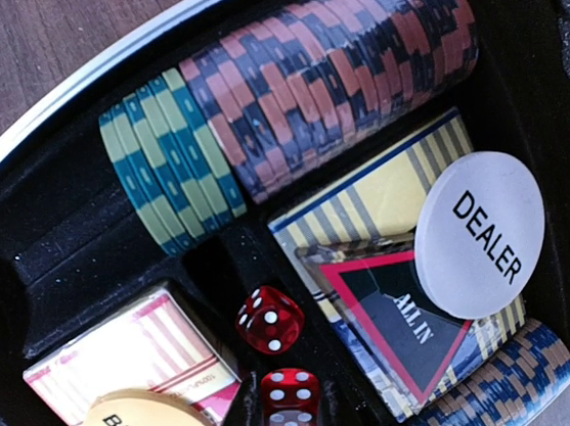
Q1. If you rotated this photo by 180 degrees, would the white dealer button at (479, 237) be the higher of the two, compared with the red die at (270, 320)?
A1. no

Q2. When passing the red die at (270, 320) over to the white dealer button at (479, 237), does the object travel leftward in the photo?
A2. no

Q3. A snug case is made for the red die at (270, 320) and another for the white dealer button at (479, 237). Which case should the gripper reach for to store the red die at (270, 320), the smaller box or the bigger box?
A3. the smaller box

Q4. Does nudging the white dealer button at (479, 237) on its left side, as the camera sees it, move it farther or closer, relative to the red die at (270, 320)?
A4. farther

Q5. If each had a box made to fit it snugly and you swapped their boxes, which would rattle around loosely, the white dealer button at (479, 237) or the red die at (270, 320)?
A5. the red die

